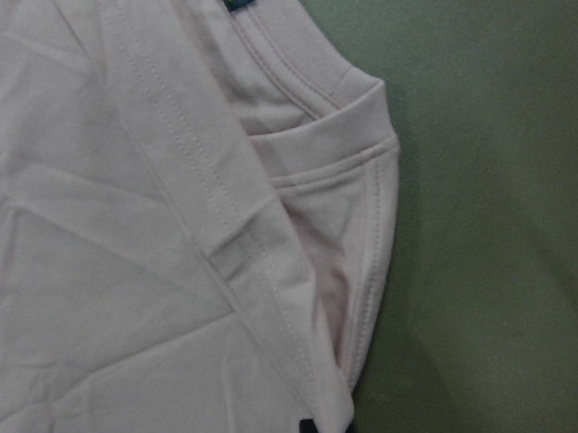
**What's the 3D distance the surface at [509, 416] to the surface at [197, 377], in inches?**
4.5in

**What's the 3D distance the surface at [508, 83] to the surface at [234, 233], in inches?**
4.4in

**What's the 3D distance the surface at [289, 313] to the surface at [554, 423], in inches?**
4.0in

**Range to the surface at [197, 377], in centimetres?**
16.0cm

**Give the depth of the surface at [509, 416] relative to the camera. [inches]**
6.0in

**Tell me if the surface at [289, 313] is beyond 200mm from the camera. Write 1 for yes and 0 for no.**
0

